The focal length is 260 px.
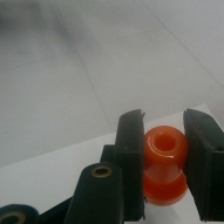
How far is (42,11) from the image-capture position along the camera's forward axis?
0.301m

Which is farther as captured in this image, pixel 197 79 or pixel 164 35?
pixel 164 35

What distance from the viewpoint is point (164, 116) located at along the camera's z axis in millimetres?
178

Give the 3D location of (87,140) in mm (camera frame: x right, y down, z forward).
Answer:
(-16, 19, 173)

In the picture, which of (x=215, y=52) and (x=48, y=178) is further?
(x=215, y=52)

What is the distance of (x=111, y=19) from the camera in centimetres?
27.4

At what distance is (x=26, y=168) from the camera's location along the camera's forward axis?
16.4 cm

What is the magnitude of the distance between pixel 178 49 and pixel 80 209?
201mm

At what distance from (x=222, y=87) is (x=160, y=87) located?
0.048 meters

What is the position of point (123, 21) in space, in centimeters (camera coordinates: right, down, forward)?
(1.3, -9.4, 26.8)

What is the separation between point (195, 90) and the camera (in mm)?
191

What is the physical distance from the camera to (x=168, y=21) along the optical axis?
0.852 ft

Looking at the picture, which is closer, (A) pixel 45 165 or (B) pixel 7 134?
(A) pixel 45 165

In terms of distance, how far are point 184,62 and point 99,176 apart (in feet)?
0.568

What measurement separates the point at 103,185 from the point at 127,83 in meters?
0.150

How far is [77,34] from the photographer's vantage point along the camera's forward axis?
0.261 metres

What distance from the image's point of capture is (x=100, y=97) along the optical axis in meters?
0.198
